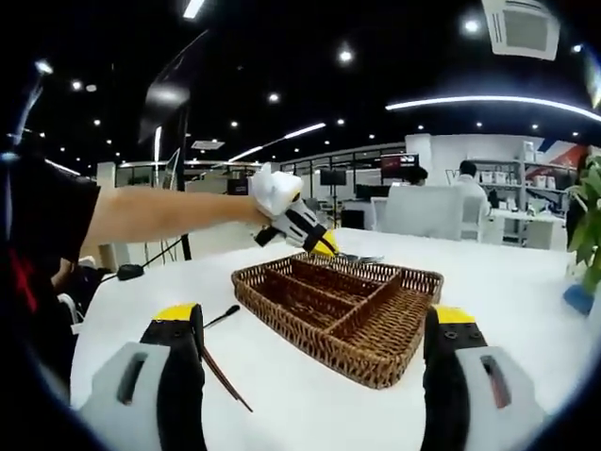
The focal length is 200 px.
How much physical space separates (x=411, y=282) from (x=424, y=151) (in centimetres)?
517.0

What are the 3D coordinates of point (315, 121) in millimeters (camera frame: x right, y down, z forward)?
(341, -2507, 4334)

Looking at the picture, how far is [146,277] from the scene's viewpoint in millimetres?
434

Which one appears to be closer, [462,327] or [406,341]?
[462,327]

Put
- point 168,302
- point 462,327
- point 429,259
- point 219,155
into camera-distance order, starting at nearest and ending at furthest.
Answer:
1. point 462,327
2. point 168,302
3. point 429,259
4. point 219,155

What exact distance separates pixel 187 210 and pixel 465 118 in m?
5.371

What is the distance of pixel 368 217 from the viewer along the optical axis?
12.753ft

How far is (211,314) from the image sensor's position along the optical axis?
0.313m

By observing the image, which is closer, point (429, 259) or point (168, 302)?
point (168, 302)

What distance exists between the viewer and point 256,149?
17.937ft

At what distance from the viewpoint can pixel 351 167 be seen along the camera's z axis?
554.2cm

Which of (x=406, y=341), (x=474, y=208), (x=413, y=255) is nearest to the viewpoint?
(x=406, y=341)

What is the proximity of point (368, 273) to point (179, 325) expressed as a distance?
407 millimetres

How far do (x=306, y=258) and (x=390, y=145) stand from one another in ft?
18.322

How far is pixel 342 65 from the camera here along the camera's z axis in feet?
7.360

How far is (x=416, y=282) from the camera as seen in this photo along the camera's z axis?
33.7 cm

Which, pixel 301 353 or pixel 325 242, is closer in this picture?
pixel 301 353

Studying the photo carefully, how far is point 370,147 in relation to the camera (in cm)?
522.1

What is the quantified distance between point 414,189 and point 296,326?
986 mm

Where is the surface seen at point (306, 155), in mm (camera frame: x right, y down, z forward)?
(157, -2100, 5714)

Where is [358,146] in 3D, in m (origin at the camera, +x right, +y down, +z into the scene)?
(1.691, -2.299, 5.327)

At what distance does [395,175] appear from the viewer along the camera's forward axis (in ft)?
8.930

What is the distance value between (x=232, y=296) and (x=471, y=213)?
1808 mm
